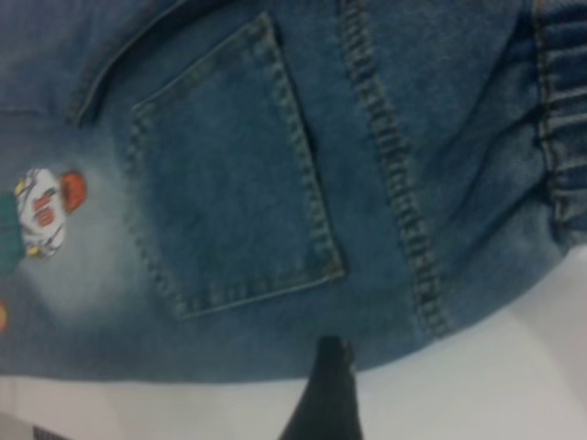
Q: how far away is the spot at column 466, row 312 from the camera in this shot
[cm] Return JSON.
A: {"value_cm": 20.5}
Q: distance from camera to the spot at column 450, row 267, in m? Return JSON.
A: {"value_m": 0.204}
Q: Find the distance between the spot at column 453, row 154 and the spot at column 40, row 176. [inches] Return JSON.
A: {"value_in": 11.0}
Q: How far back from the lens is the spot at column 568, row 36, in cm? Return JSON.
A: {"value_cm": 17.4}
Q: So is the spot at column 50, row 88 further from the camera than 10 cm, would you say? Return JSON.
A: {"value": true}
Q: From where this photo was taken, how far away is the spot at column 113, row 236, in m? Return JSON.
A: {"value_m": 0.328}
